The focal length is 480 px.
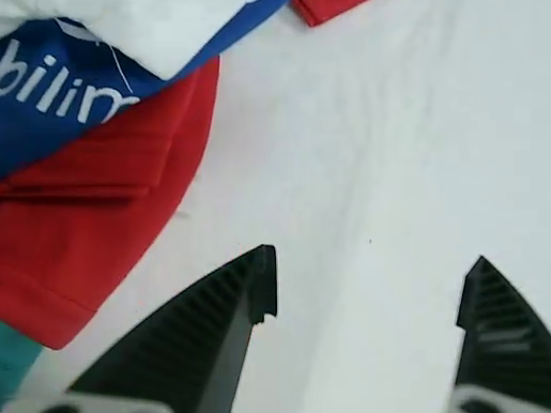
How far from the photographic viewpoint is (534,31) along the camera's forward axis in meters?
0.225

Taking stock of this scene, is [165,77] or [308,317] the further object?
[308,317]

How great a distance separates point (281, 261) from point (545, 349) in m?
0.130

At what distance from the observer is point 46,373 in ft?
0.652

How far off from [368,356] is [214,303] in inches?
5.39

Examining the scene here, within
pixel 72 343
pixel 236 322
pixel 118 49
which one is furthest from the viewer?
pixel 72 343

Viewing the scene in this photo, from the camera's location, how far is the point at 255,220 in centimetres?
20.9

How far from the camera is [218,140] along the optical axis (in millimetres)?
203

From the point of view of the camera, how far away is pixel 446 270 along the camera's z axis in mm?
227

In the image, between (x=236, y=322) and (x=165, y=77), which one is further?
(x=165, y=77)

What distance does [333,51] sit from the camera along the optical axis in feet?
0.682

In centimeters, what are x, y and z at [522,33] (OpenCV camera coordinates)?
(11.6, -8.1, 22.4)

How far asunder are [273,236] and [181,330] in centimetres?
11.4

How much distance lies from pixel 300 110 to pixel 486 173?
94 millimetres

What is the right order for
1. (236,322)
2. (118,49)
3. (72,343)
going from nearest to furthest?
(236,322)
(118,49)
(72,343)

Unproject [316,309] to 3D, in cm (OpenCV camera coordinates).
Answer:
(1.8, 4.6, 21.7)

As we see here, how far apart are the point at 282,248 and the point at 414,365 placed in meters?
0.084

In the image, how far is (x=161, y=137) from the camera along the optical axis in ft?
0.562

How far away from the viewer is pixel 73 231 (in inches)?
6.62

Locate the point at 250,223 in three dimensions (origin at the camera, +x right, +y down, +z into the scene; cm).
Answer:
(-1.1, 0.7, 20.8)

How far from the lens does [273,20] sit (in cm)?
20.2

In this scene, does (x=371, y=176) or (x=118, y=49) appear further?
(x=371, y=176)

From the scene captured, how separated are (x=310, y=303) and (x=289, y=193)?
0.050 m
